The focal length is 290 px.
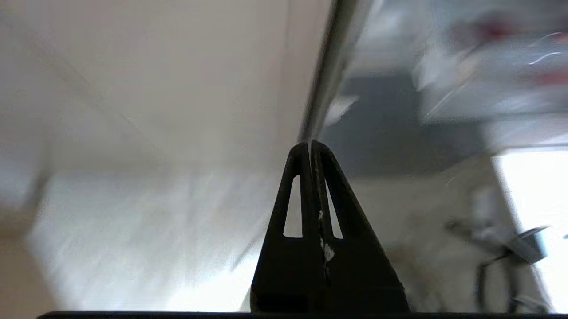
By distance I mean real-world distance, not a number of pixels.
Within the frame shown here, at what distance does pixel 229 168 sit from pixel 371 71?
2.742 feet

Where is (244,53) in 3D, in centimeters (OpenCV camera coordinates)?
(-7.7, -21.9, 58.9)

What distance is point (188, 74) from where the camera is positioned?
63.5cm

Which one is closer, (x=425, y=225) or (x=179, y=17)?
(x=179, y=17)

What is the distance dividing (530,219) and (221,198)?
130.9 centimetres

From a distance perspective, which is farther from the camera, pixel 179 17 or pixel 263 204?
pixel 263 204

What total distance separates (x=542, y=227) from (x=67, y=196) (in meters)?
1.957

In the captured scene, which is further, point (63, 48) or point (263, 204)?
point (263, 204)

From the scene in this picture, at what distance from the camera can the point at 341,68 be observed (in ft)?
1.736

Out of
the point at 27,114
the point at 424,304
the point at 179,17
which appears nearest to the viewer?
the point at 179,17

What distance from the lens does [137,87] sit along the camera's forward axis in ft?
2.170

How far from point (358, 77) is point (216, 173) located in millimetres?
833

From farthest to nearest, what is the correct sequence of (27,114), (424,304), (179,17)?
(424,304), (27,114), (179,17)

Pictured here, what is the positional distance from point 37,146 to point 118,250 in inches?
18.02

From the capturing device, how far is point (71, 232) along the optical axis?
3.680 feet

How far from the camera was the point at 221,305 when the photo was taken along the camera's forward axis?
1.063 m

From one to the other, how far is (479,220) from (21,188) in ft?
5.859

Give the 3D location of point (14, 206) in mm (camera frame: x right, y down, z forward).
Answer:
(-945, 162, 1025)

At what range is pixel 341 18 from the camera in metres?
0.522

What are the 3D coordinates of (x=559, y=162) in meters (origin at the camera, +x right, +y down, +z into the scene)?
(1.280, 0.008, 1.319)

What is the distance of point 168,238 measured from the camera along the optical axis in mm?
1135

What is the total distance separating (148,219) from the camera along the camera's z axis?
1.154m

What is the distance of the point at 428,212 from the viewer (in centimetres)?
121.3
